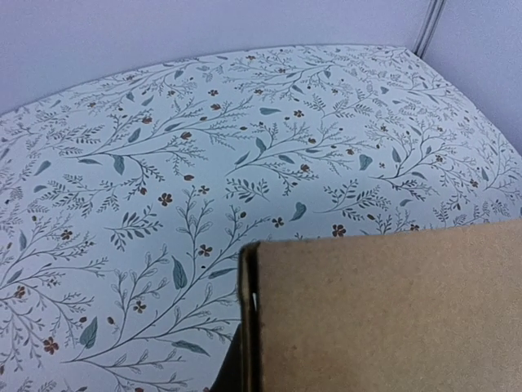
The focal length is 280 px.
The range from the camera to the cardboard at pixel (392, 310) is 45 millimetres.
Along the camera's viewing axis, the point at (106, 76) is 457 millimetres out.
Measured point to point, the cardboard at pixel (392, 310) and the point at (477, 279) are 24 millimetres apart.
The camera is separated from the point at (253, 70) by 482 millimetres.
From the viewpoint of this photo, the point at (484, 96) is 529 millimetres away.
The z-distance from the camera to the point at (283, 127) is 391 millimetres.
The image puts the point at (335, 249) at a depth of 55 millimetres.
